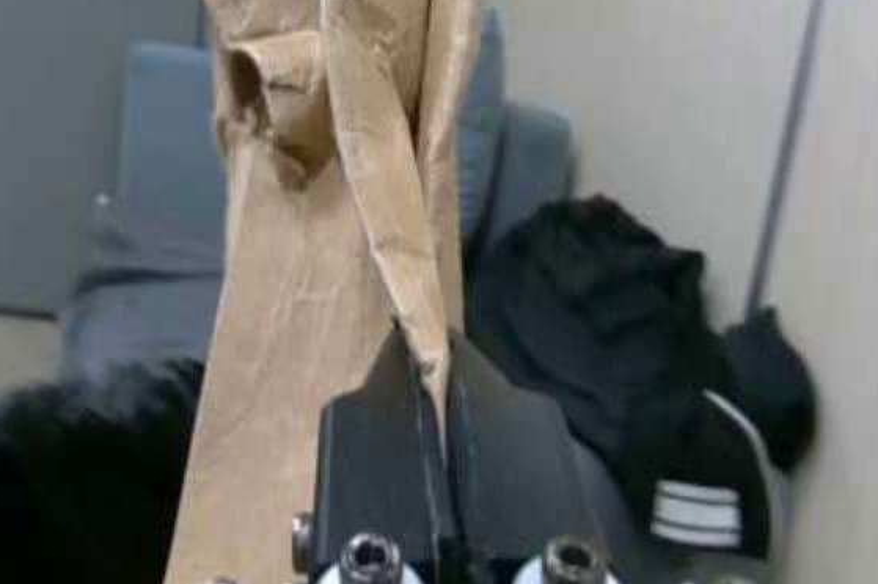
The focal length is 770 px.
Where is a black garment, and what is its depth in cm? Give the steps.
Pixel: (585, 306)
Edge pixels: (527, 221), (767, 488)
Apparent span = sqrt((767 - 527)^2 + (488 - 221)^2) = 359 px
Physical span ≈ 47.3 cm
Depth = focal length * physical span / apparent span = 770 * 47.3 / 359 = 101.5 cm
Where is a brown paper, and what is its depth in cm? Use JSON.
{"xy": [344, 24], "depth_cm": 14.7}
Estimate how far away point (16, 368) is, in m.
1.62
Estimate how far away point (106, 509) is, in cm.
34.3
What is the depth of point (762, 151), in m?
0.92
